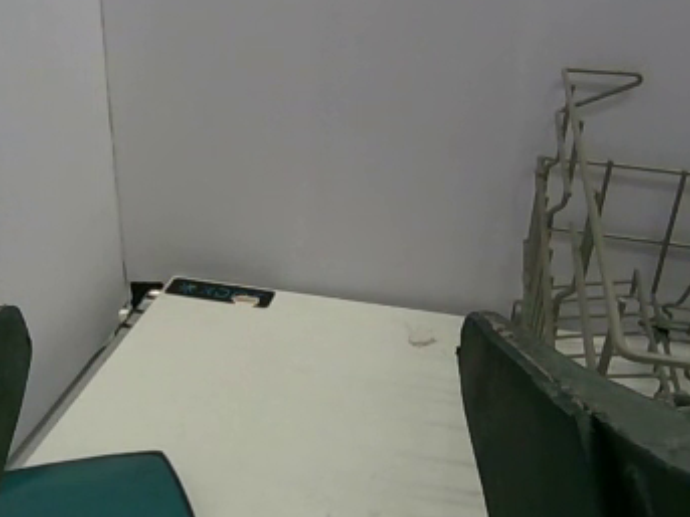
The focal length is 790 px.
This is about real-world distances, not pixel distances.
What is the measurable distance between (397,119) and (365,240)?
127mm

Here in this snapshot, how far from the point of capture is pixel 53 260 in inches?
26.21

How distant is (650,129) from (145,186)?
46.9cm

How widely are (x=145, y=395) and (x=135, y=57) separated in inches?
12.29

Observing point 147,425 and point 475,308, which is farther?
point 475,308

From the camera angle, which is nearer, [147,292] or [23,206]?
[23,206]

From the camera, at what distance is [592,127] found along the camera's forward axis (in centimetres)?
69.5

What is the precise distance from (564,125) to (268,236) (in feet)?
0.970

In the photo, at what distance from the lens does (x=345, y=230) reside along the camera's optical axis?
30.54 inches

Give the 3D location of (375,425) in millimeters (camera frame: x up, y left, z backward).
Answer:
(-131, -23, -633)

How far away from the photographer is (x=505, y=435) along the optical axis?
123 mm

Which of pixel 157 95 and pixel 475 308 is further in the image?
pixel 475 308

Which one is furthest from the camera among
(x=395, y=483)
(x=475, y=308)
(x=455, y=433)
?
(x=475, y=308)

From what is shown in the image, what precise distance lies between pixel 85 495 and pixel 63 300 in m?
0.227

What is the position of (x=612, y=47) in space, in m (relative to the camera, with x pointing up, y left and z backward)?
(0.173, -0.217, -0.662)

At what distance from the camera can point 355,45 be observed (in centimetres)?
69.0

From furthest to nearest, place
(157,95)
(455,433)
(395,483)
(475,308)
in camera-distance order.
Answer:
1. (475,308)
2. (157,95)
3. (455,433)
4. (395,483)

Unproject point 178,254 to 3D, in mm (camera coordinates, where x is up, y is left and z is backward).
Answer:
(4, 176, -817)

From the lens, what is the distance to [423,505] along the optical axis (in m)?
0.560

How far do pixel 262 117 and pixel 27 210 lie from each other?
0.234 m

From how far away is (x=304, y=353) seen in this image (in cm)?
71.7

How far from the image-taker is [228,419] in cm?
62.9

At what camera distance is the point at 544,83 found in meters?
0.683
